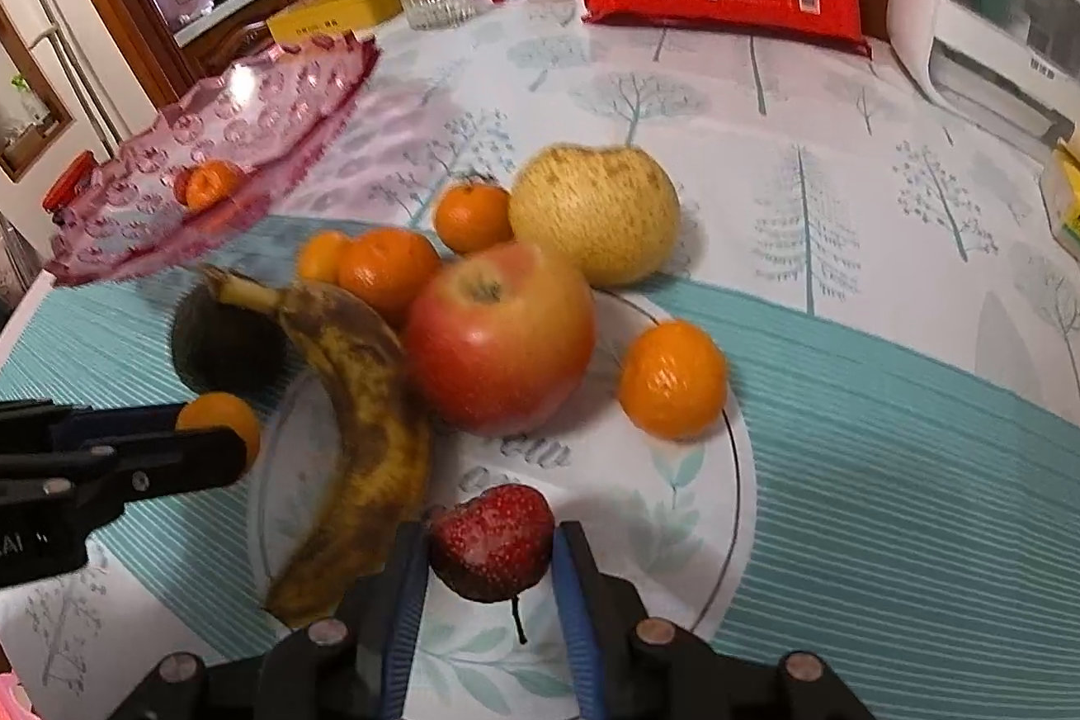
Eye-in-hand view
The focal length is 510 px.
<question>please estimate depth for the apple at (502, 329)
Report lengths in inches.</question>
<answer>6.0</answer>
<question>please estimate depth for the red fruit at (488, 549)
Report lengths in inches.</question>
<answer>4.5</answer>
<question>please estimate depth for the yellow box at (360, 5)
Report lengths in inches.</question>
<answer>18.1</answer>
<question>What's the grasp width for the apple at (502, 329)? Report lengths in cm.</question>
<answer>6.7</answer>
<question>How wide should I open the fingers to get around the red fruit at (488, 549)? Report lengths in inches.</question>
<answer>1.2</answer>
